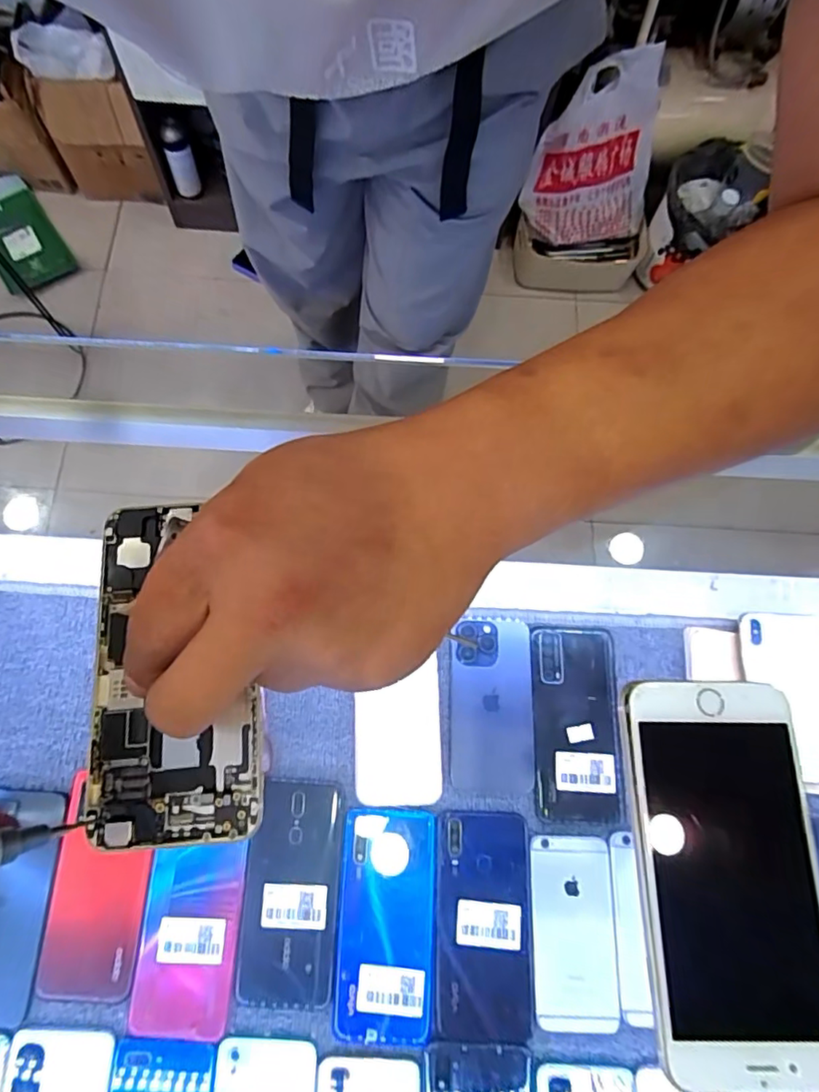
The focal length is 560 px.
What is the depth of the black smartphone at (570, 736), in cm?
49.0
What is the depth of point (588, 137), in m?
1.208
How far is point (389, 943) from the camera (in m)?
0.443
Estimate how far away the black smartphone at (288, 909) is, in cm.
44.7
